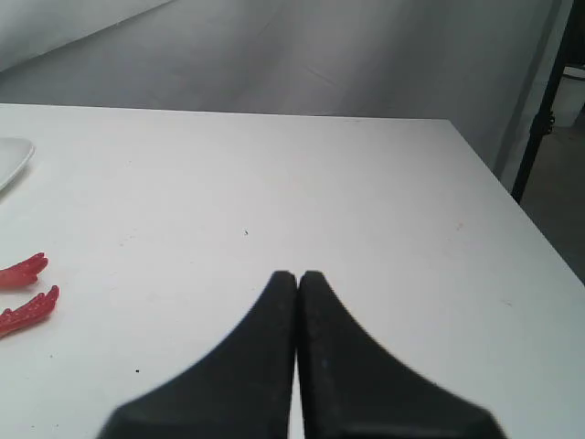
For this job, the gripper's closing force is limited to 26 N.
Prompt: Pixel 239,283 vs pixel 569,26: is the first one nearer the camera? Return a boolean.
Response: true

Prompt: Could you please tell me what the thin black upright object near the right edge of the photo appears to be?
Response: It appears to be a pole, probably part of a stand.

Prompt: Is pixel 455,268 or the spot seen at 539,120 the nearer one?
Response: pixel 455,268

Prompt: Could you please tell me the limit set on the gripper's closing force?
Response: 26 N

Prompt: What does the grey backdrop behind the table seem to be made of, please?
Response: Fabric, it seems

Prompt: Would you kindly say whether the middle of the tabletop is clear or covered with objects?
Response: The middle of the tabletop is clear of objects.

